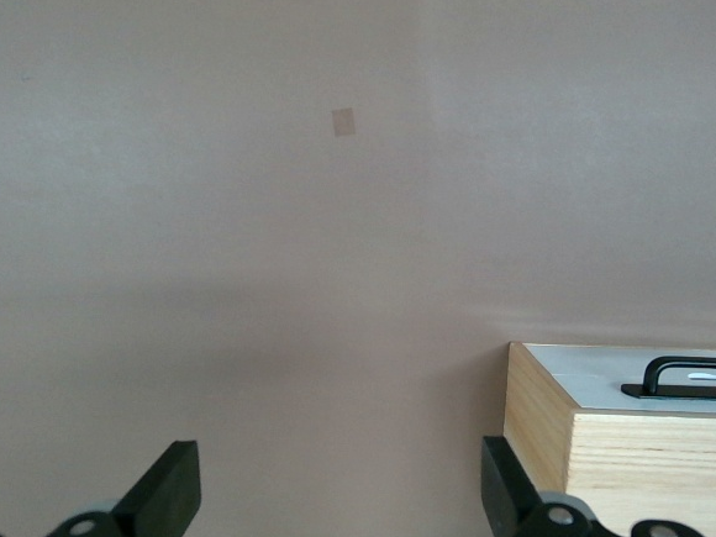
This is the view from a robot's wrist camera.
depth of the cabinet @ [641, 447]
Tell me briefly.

Depth: 401 mm.

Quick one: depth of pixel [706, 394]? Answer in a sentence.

It's 427 mm away.

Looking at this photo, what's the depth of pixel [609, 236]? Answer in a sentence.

Its depth is about 550 mm.

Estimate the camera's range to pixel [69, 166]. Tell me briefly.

Around 571 mm.

